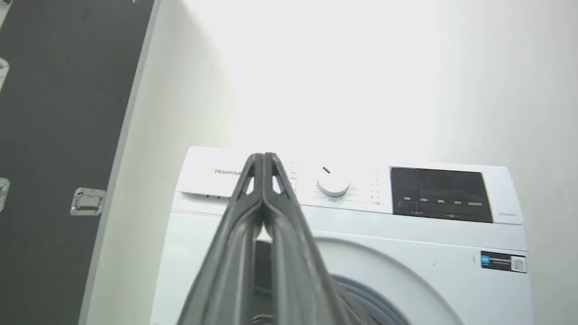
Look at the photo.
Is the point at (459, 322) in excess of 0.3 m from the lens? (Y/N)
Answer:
Y.
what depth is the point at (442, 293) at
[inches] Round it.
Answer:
I'd estimate 16 in.
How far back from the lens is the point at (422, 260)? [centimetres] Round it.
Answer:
Close to 40 cm.
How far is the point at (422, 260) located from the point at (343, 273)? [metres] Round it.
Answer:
It comes to 0.12 m.
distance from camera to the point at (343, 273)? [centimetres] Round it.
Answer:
Looks like 43 cm.
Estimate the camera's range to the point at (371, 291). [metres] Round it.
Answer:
Looks like 0.43 m.
